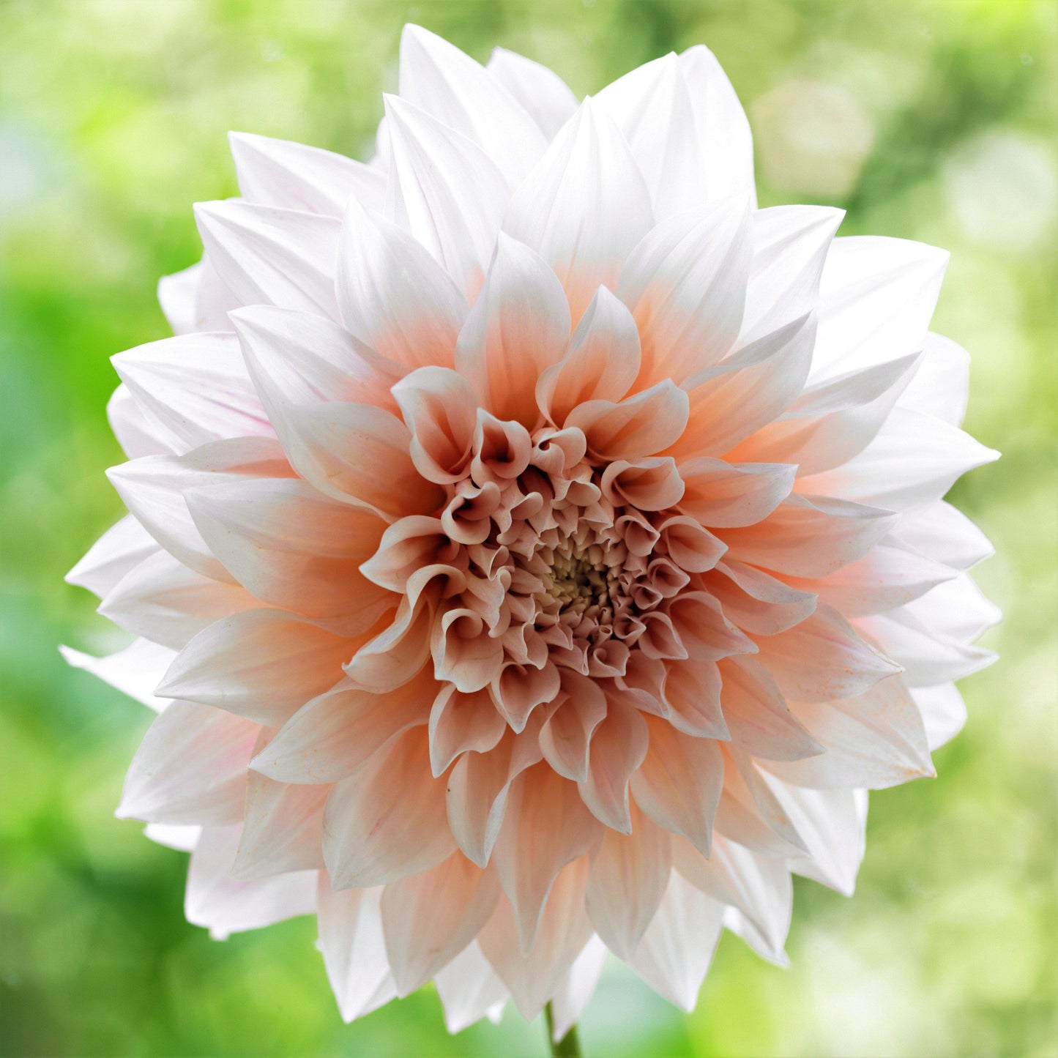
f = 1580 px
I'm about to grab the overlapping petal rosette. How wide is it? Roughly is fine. 20 centimetres
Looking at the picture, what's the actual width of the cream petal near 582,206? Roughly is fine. 3 centimetres
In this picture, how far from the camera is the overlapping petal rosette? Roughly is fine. 32 centimetres
